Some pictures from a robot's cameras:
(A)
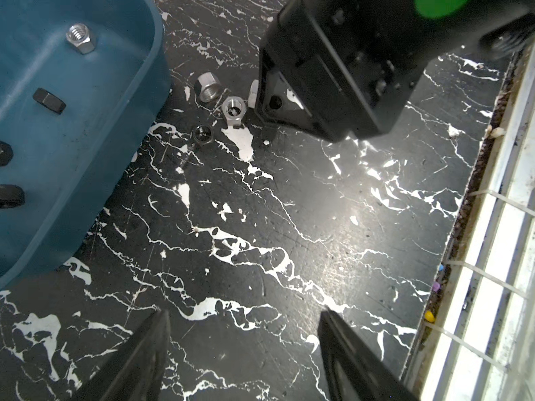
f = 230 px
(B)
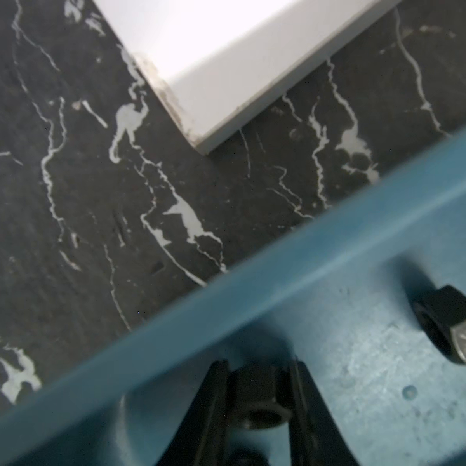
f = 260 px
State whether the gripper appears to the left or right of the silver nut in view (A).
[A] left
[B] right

B

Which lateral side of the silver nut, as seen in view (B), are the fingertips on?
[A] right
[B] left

B

